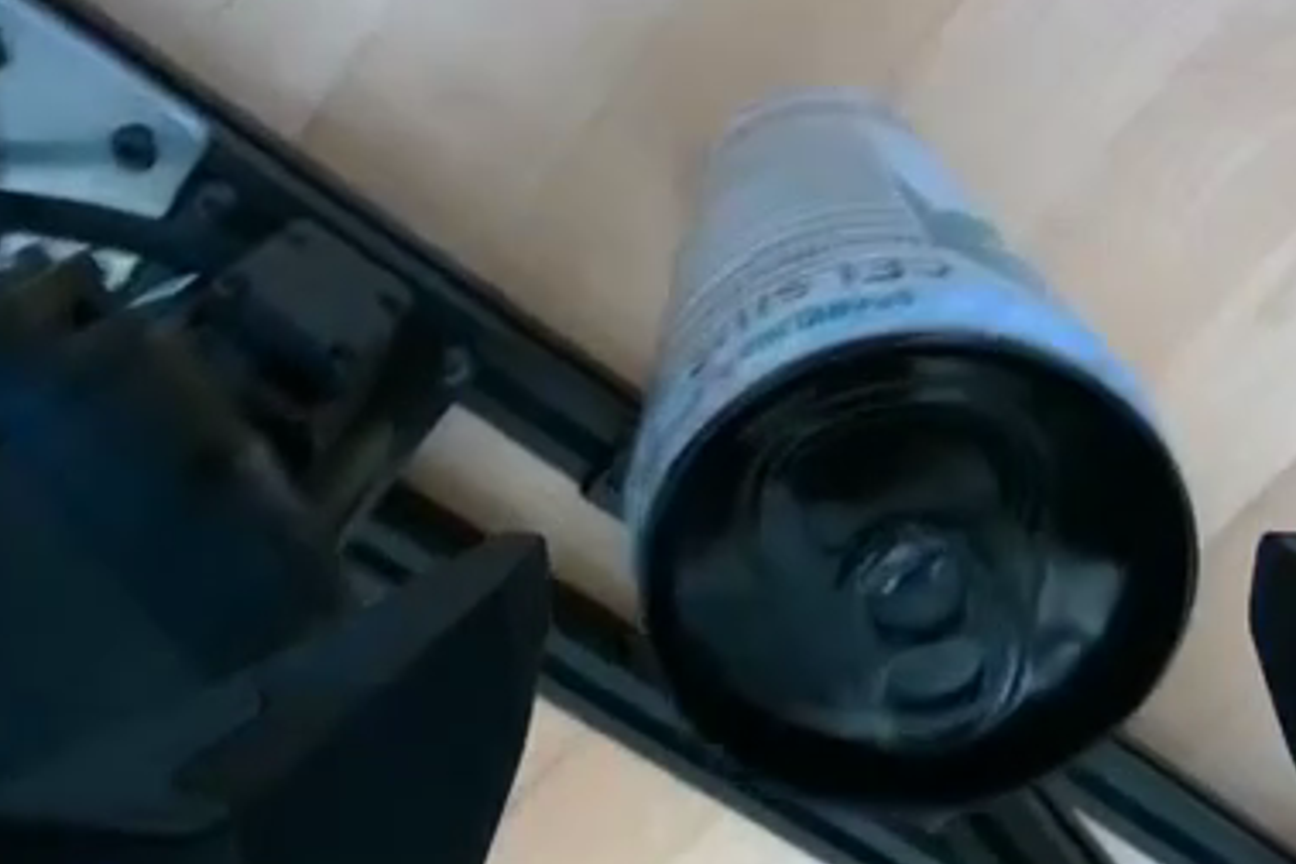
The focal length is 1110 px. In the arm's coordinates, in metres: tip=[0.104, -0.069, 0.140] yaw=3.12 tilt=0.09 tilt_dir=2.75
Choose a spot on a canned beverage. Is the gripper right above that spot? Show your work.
Canned beverage: at (900, 457)
Spot straight below the gripper: (890, 578)
Offset right in the picture ≈ 0.001 m
Offset up in the picture ≈ 0.014 m
Picture right, in the arm's axes = (cos(yaw), sin(yaw)) = (cos(3.12), sin(3.12)) = (-1.000, 0.022)
Picture up, in the arm's axes = (-sin(yaw), cos(yaw)) = (-0.022, -1.000)
Move = offset right × picture right + offset up × picture up = 0.001 × (-1.000, 0.022) + 0.014 × (-0.022, -1.000) = (-0.001, -0.014) m
Target = tip + move = (0.104, -0.069) + (-0.001, -0.014) = (0.103, -0.083) m
Length of the move = √((-0.001)² + (-0.014)²) = 0.014 m
Lined up (within 0.02 m)? 0.014 < 0.02, so yes
